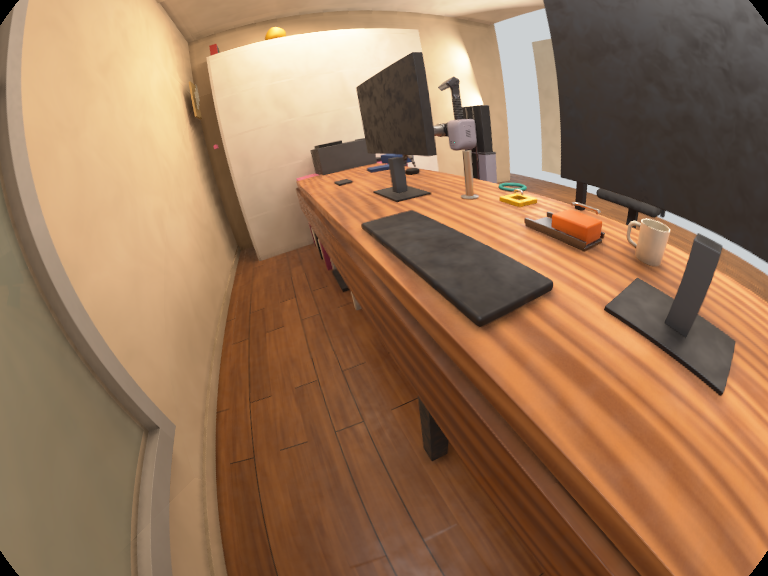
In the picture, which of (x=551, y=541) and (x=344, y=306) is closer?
(x=551, y=541)

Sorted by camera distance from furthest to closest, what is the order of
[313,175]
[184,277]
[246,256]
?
[246,256]
[313,175]
[184,277]

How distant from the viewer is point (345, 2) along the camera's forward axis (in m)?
2.072

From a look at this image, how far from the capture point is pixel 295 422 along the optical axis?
112.7 cm

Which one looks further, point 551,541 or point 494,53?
point 494,53

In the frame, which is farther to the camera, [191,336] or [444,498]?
[191,336]

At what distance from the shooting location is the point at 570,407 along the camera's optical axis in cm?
25.2

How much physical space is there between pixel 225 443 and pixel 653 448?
1.461 metres

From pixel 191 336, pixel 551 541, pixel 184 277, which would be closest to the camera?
pixel 551 541

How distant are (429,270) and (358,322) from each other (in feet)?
4.021

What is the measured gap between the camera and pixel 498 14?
2.462 meters

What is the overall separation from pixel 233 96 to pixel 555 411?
3.092m

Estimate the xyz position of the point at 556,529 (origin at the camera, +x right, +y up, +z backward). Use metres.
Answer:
(0.206, -0.288, -0.199)

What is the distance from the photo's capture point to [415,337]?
1.614ft

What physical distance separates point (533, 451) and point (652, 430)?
6.05 inches

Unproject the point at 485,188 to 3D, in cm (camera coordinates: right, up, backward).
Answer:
(43.3, 42.4, -109.2)

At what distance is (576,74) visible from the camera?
289 mm

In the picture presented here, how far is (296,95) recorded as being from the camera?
2217 millimetres

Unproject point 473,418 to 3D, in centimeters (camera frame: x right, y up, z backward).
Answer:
(12.7, -18.5, -35.4)

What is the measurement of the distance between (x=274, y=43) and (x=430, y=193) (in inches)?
98.02

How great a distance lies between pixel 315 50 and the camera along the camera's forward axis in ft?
6.692

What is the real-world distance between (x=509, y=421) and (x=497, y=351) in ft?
0.317

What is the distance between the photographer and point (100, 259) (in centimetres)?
63.2
